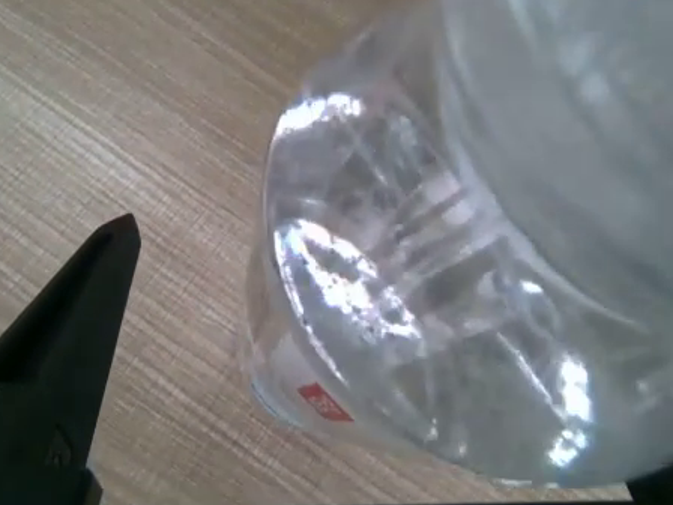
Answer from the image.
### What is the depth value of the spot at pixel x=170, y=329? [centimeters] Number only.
19.2

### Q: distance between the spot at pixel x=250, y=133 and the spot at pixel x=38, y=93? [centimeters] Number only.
9.8

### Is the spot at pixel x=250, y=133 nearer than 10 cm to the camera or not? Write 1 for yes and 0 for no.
0

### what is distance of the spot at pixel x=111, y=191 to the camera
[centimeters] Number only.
20.4

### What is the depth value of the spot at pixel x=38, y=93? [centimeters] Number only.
21.0

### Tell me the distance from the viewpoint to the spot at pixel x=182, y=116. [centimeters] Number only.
22.3

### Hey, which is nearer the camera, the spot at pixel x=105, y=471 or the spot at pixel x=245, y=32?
spot at pixel x=105, y=471

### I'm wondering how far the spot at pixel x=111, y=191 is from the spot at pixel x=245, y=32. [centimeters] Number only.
10.9

